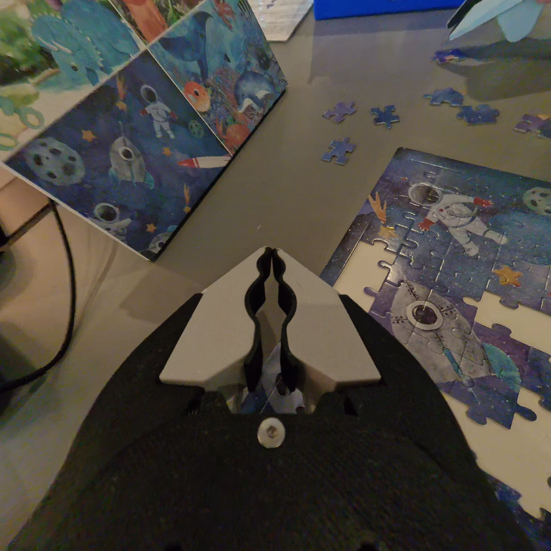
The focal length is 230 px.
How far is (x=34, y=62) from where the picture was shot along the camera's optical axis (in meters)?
0.156

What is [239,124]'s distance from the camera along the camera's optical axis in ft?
0.883

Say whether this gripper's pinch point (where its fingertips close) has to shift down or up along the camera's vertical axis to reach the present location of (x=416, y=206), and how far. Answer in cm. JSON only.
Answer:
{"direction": "up", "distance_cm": 4.8}

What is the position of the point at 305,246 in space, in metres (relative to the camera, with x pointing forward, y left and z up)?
(0.206, -0.027, 0.026)

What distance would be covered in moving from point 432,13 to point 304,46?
199 millimetres

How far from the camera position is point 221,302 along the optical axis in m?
0.094

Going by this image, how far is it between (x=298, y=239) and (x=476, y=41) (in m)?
0.382

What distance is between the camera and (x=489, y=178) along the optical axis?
0.683ft

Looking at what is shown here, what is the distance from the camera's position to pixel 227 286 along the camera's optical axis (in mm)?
102

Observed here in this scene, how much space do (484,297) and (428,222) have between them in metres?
0.072

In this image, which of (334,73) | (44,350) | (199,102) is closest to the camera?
(44,350)

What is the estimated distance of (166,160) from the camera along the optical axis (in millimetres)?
218

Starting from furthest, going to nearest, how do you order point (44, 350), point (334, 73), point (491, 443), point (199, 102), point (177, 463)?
point (334, 73) → point (199, 102) → point (44, 350) → point (491, 443) → point (177, 463)

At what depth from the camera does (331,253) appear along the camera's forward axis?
0.199 m

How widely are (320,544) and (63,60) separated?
0.931 ft

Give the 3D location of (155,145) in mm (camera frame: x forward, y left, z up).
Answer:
(211, 109, 118)

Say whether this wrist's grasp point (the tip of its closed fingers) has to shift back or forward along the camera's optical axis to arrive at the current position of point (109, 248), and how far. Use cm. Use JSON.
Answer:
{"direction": "forward", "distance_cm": 8.5}

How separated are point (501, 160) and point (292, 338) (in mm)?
278

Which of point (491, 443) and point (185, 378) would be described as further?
point (491, 443)

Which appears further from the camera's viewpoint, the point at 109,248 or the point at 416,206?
the point at 109,248

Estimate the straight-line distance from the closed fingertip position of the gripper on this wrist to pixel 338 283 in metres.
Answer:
0.064

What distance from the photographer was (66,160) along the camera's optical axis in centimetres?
17.1

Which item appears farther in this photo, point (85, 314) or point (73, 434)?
point (85, 314)

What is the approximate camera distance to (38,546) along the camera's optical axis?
0.039 m

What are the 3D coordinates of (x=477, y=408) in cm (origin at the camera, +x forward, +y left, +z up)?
(13.8, -12.0, -7.9)

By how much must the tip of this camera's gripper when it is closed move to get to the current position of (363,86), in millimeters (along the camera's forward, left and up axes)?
(145, -114, 230)

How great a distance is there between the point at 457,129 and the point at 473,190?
8.5cm
